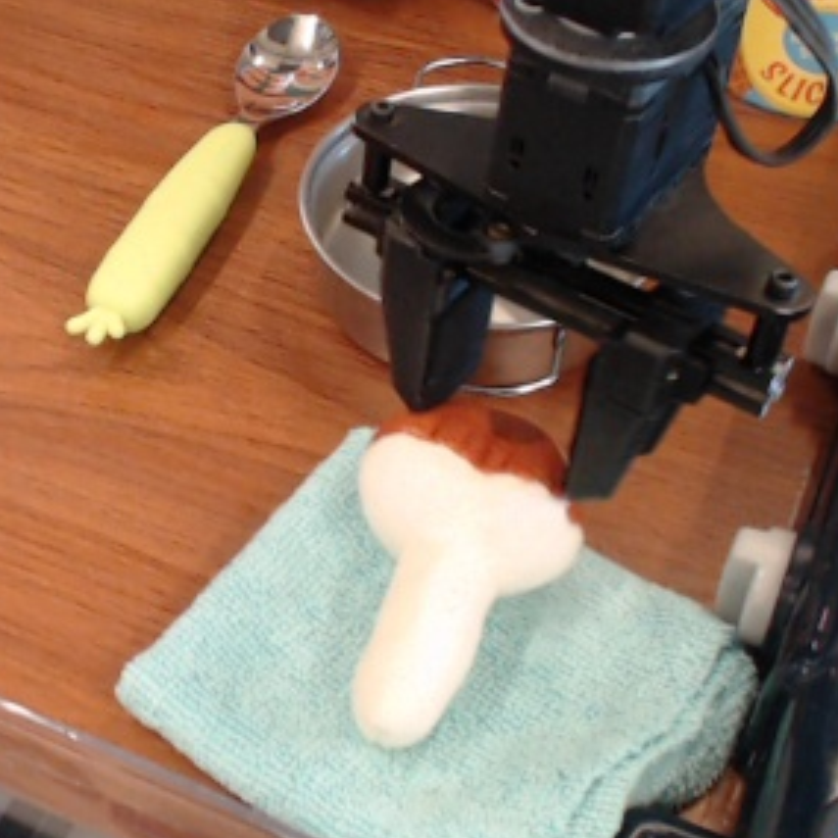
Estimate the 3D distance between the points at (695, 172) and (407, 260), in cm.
6.2
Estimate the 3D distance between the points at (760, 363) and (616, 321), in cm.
3.0
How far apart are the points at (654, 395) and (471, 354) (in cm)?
6.5
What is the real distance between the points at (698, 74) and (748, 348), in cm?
5.4
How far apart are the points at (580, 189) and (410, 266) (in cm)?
4.8
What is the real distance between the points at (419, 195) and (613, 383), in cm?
5.8
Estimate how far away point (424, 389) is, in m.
0.401
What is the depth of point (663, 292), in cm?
35.6
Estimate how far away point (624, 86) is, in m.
0.326
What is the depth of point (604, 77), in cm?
32.1
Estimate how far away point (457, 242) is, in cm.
37.9
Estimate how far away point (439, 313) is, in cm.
38.8
